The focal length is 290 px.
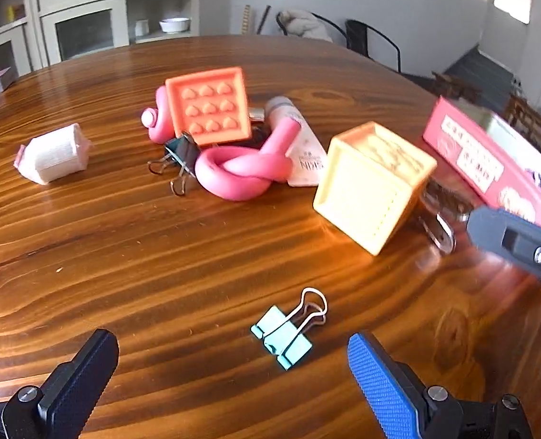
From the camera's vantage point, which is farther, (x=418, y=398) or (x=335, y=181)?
(x=335, y=181)

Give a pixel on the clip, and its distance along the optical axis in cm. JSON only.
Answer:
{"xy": [286, 333], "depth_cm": 12.2}

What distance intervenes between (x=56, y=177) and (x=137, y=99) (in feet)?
0.536

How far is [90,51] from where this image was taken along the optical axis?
1150 millimetres

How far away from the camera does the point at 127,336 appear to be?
0.381 feet

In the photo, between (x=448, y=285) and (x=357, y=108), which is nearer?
(x=448, y=285)

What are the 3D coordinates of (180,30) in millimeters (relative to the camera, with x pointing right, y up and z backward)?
(-455, 1078, -1348)

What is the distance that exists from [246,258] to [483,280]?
0.177 meters

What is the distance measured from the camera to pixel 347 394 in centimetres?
11.2

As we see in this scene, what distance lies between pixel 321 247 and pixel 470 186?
0.221 metres

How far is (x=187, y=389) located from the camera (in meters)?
0.105

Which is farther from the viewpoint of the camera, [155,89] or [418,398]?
[155,89]

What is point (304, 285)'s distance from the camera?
0.496 ft

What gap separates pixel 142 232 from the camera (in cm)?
16.1

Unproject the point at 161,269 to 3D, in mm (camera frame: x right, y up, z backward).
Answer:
(-57, -26, -145)

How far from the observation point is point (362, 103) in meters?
0.366

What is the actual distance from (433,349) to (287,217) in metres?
0.120

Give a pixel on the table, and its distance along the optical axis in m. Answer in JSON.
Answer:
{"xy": [131, 246], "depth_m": 0.152}

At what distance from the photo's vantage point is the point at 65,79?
37.1 cm
